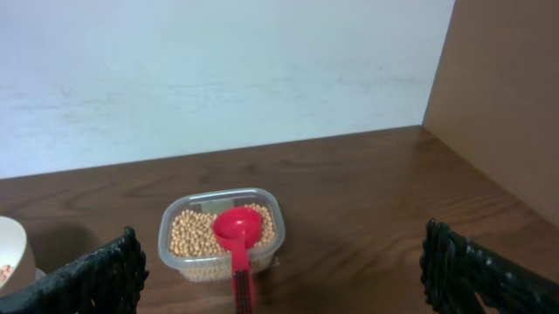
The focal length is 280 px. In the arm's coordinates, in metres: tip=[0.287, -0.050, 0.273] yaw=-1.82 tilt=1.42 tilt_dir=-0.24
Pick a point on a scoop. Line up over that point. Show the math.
Scoop: at (238, 223)
Going straight down, the gripper lands: below the picture
Error right in the picture ≈ -0.059 m
Error up in the picture ≈ 0.219 m
Picture right, in the arm's axes = (cos(yaw), sin(yaw)) = (cos(-1.82), sin(-1.82)) = (-0.247, -0.969)
Picture up, in the arm's axes = (-sin(yaw), cos(yaw)) = (0.969, -0.247)
Move = error right × picture right + error up × picture up = -0.059 × (-0.247, -0.969) + 0.219 × (0.969, -0.247) = (0.227, 0.003) m
Target = tip + move = (0.287, -0.050) + (0.227, 0.003) = (0.514, -0.047) m
Length of the move = √(0.227² + 0.003²) = 0.227 m
Lined up before the move (within 0.02 m)? 0.227 ≥ 0.02, so no
